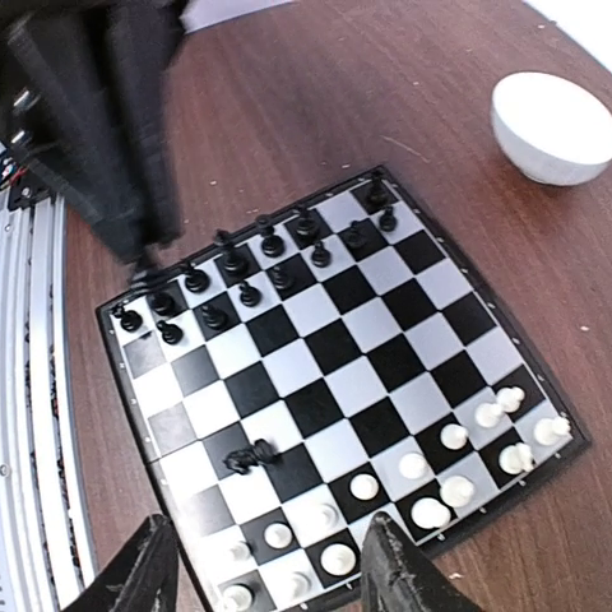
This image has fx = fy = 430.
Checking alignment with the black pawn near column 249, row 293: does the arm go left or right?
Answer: I'm going with left.
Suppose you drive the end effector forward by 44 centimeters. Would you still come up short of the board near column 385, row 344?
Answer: nope
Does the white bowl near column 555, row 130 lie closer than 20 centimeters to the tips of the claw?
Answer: nope
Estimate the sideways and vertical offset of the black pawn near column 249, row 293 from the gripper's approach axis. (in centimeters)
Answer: Move the gripper 1 centimeter left and 3 centimeters down.
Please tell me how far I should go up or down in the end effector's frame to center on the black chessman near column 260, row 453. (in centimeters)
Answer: Move the gripper 11 centimeters down.
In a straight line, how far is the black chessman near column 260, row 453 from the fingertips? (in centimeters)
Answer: I estimate 18 centimeters.
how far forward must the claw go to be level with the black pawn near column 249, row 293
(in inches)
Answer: 9 inches or so.
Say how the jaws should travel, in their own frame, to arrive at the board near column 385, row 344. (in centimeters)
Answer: The fingertips will meet the board near column 385, row 344 after a gripper-frame move of 8 centimeters right, 5 centimeters down and 19 centimeters forward.
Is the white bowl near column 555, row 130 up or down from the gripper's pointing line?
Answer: Shift up.
